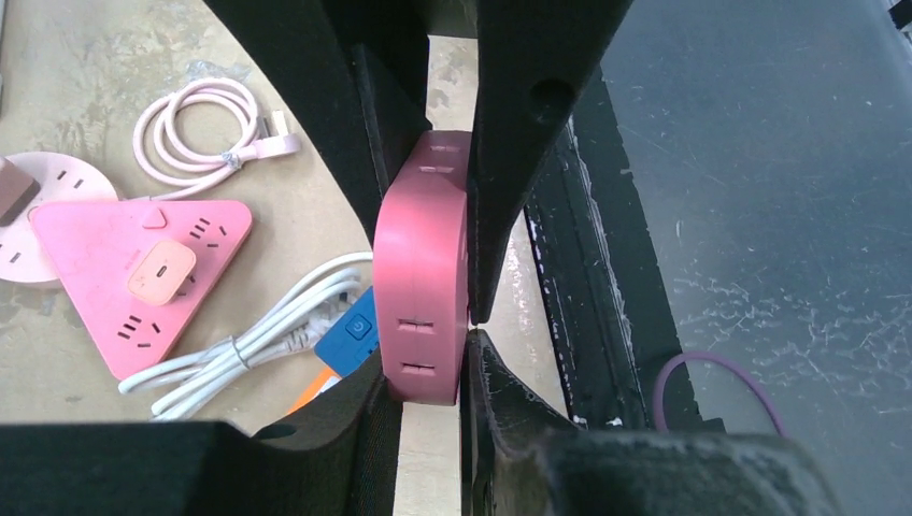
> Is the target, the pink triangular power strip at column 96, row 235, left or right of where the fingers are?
Pretty sure it's left.
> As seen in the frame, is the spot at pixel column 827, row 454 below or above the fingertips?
The spot at pixel column 827, row 454 appears below the fingertips in the frame.
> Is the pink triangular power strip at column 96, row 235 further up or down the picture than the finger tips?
The pink triangular power strip at column 96, row 235 is further up in the picture.
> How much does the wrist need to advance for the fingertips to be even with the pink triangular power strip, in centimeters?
Something like 14.5 cm.
